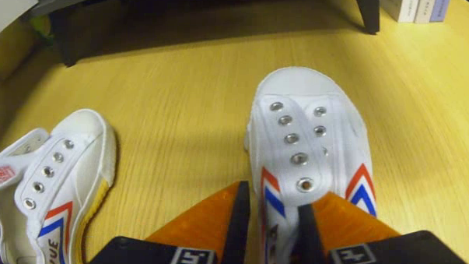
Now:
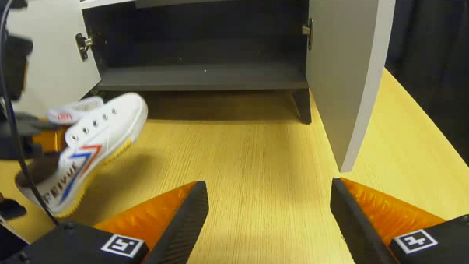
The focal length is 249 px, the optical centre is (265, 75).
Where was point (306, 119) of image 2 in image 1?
[372, 27]
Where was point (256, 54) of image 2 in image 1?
out of view
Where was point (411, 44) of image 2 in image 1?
out of view
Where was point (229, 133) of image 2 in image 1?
[248, 56]
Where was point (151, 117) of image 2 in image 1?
[119, 51]
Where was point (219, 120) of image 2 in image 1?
[228, 38]
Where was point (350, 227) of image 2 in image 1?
on the gripper
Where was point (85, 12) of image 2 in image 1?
out of view
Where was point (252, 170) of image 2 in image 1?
hidden
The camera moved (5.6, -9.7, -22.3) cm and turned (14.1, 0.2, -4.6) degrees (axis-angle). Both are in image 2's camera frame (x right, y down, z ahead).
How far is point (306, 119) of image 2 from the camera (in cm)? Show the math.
In image 1: (372, 27)
Lens distortion: too large to triangulate
Estimated depth ≈ 54.6 cm
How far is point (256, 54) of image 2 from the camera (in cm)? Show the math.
In image 1: out of view, so can't triangulate
Estimated depth ≈ 59.3 cm
